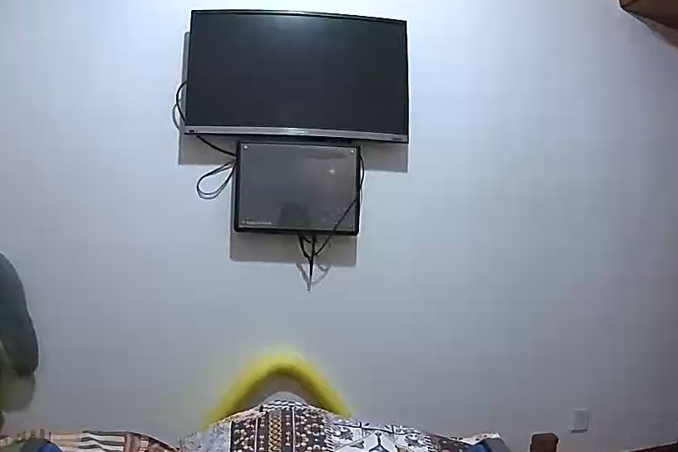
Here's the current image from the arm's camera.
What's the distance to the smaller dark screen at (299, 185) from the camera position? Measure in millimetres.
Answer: 1574 mm
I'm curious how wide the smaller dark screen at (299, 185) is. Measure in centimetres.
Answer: 40.4 cm
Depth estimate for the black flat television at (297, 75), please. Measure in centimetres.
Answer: 153.0 cm
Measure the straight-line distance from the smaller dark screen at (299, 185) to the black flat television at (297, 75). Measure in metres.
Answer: 0.363 m
